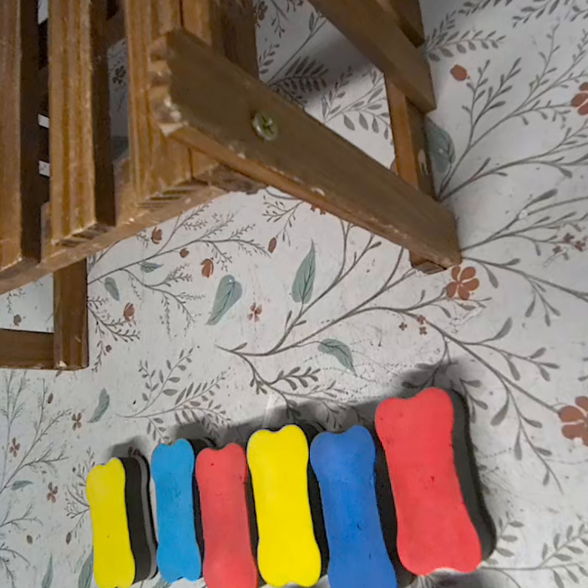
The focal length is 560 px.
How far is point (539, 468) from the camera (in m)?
0.237
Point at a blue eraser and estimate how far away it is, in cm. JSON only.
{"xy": [343, 453], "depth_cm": 26.3}
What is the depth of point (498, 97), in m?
0.266
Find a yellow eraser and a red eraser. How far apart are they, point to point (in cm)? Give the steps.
Yellow eraser: pixel (276, 450), depth: about 28.6 cm
Red eraser: pixel (421, 425), depth: about 24.5 cm
Difference across the image: about 7.0 cm
Depth difference = 28.6 - 24.5 = 4.1 cm
Straight-line distance = sqrt(difference across the image^2 + depth difference^2) = sqrt(7.0^2 + 4.1^2) = 8.1 cm
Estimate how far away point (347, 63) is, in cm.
31.6
